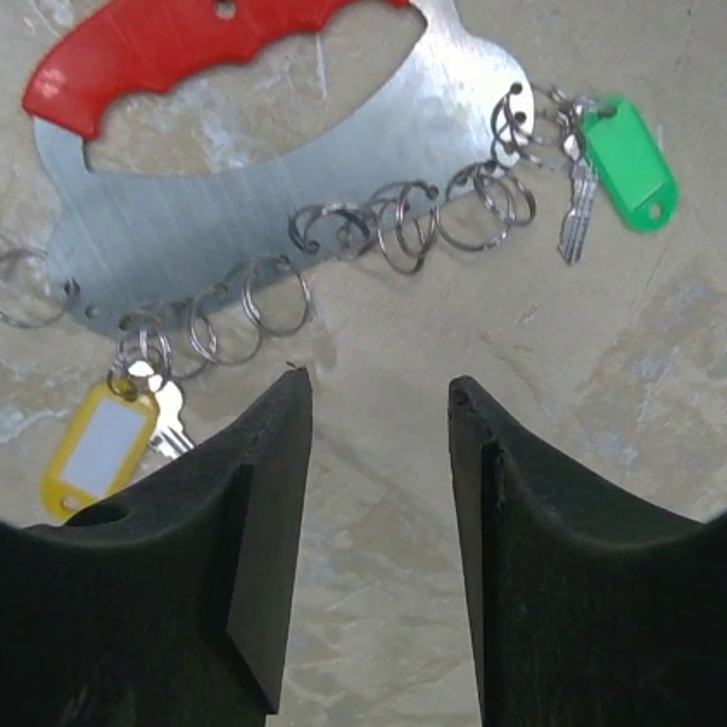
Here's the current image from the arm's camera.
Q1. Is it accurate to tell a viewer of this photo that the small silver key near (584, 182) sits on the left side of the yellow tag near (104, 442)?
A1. no

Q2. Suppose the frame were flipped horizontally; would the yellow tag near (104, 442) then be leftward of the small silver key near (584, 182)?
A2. no

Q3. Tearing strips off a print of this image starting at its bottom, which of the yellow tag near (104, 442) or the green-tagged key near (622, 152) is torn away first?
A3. the yellow tag

